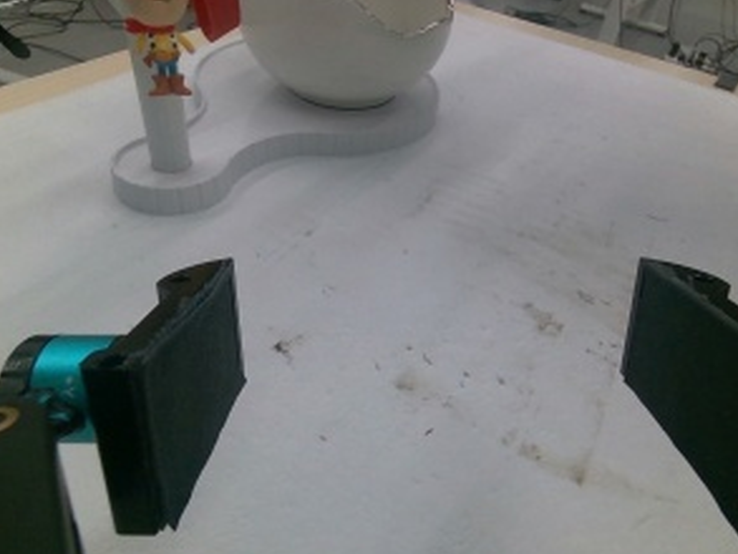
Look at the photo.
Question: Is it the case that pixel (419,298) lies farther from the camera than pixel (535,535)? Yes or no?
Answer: yes

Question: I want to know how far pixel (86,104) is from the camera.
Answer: 34.7 centimeters

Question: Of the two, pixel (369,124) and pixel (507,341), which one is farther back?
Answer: pixel (369,124)

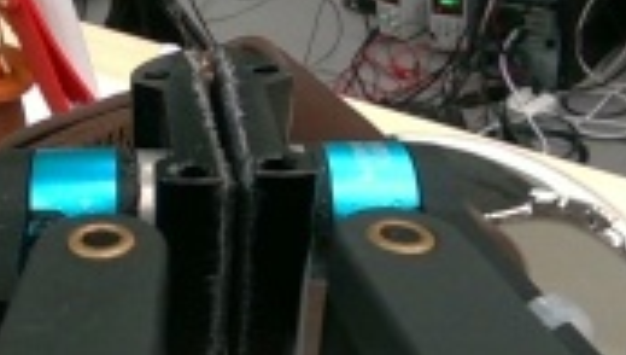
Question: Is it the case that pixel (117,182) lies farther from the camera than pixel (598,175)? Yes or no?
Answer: no

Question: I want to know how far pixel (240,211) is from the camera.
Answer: 9.2 centimeters

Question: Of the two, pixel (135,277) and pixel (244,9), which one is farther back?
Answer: pixel (244,9)

